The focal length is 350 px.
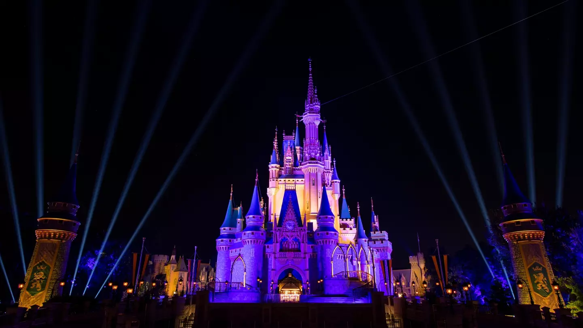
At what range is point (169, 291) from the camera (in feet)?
235

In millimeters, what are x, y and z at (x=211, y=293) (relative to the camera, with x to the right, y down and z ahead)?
(-8736, 14176, 37750)

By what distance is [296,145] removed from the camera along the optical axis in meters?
67.8

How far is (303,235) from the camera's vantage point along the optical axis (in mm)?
48375

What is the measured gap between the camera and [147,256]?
33.3 metres

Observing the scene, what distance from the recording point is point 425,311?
84.8ft

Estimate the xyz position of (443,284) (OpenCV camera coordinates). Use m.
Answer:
(15.28, 12.14, 34.72)

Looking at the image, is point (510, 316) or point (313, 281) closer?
point (510, 316)

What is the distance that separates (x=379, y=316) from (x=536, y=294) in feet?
48.0

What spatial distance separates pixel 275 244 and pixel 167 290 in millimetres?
36159

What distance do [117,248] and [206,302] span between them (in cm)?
2582

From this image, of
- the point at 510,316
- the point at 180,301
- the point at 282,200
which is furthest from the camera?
the point at 282,200

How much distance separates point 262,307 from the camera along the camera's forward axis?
32062 mm

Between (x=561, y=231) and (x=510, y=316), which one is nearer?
(x=510, y=316)

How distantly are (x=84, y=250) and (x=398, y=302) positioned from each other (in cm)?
3937

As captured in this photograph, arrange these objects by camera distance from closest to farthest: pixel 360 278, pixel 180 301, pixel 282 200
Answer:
pixel 180 301 < pixel 360 278 < pixel 282 200

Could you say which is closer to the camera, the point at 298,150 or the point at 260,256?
the point at 260,256

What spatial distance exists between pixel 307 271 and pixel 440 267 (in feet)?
59.9

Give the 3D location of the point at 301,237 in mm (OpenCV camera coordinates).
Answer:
(1388, 10224, 48344)

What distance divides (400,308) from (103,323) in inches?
897

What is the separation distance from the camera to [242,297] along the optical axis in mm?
41719

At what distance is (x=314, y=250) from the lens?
47938mm

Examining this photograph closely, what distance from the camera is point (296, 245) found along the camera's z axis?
158ft
